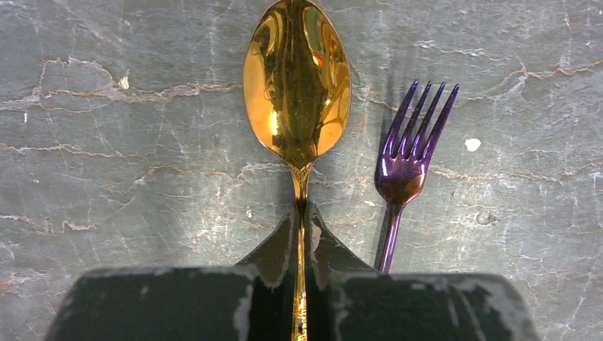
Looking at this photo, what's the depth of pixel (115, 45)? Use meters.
0.13

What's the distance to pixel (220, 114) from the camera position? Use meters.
0.14

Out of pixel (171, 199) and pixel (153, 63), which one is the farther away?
pixel (171, 199)

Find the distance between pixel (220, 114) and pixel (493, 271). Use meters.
0.16

